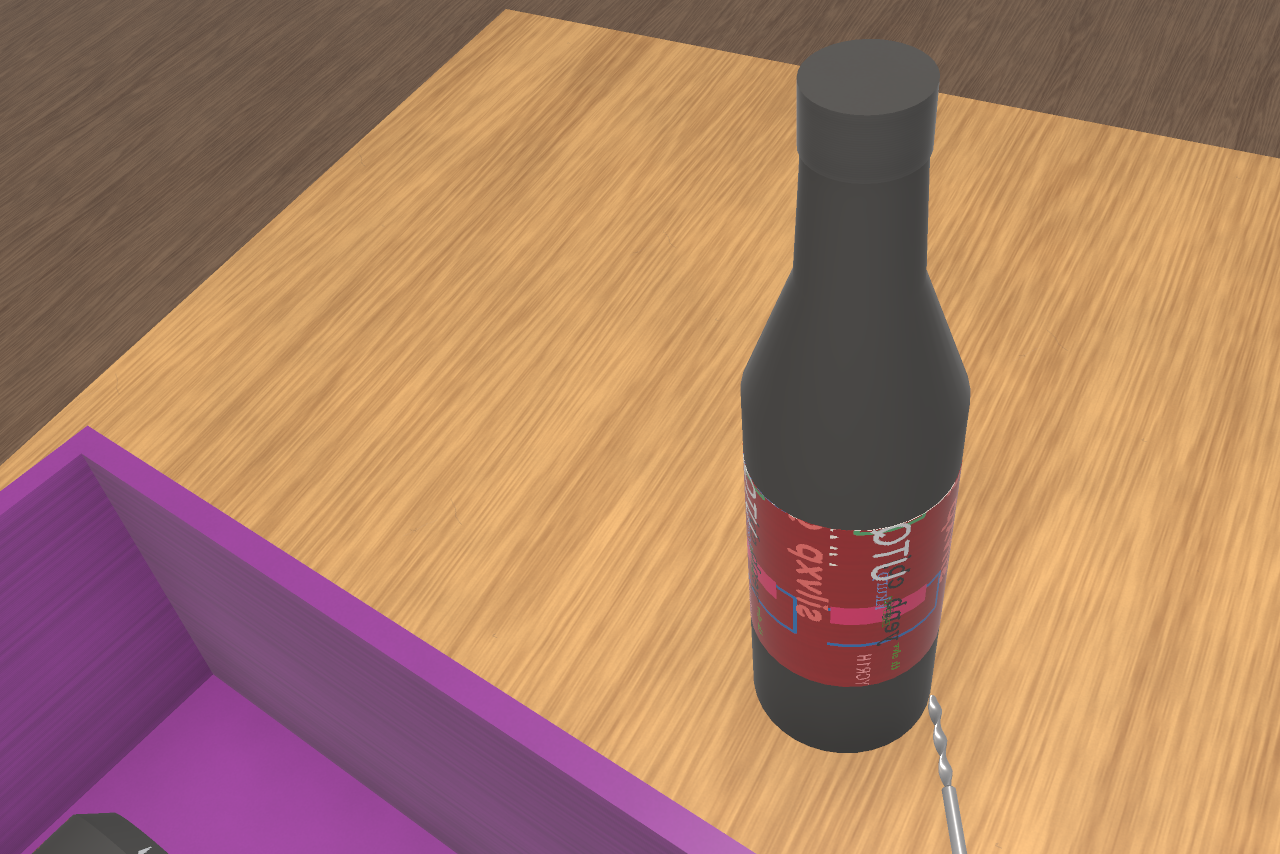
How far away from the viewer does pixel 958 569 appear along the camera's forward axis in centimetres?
46.5

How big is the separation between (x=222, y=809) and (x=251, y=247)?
1.014 feet

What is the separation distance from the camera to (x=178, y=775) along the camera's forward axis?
1.415 feet

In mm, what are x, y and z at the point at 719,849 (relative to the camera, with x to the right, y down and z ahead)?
(17, 90, 274)

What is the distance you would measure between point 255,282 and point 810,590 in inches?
14.39

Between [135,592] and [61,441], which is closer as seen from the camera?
[135,592]

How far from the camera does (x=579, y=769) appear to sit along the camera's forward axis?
28.9cm

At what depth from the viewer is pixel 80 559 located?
0.39m

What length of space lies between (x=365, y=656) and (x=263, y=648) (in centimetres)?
7.5

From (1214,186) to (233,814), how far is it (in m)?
0.50

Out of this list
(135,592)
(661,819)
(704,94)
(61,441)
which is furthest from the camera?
(704,94)

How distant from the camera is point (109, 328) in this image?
2019 millimetres

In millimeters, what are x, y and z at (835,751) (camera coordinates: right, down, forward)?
(64, 106, 418)

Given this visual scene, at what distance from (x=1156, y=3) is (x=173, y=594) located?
7.987ft

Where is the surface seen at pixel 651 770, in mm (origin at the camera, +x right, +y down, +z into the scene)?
(4, 112, 420)

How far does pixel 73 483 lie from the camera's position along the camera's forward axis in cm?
37.6

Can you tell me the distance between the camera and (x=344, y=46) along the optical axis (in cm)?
256.7

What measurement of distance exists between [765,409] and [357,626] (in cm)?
11.6

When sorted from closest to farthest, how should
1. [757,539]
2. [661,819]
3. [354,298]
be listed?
[661,819]
[757,539]
[354,298]

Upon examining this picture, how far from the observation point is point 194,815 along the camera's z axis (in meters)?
0.42

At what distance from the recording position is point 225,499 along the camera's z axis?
0.52m

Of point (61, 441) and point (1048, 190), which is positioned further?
point (1048, 190)

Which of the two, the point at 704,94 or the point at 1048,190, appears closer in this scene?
the point at 1048,190
